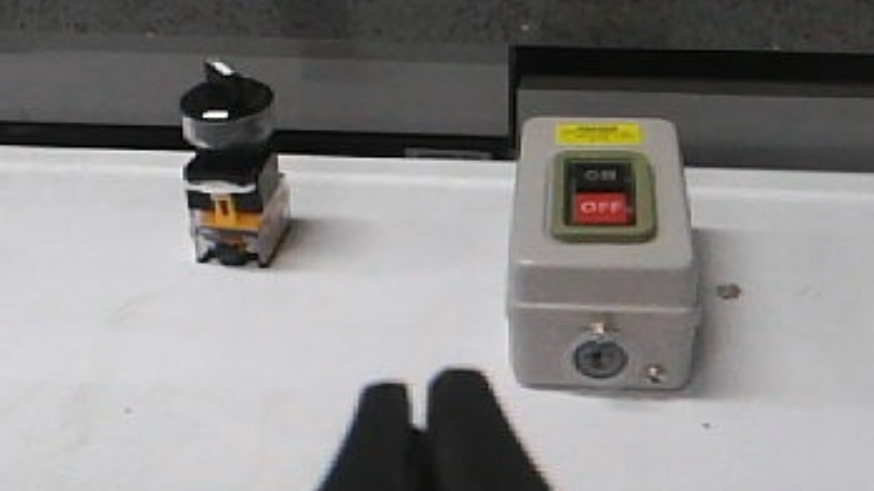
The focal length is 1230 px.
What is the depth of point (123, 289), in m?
0.46
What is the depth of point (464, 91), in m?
0.53
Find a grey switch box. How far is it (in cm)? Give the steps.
Pixel: (602, 311)
Endpoints: (509, 254), (692, 254)
Span in the image = 692 - 509 = 183 px
Actual span ≈ 5.5 cm
Distance from the camera = focal length * actual span / span in the image = 1230 * 5.5 / 183 = 37.0 cm
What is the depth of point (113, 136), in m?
0.57
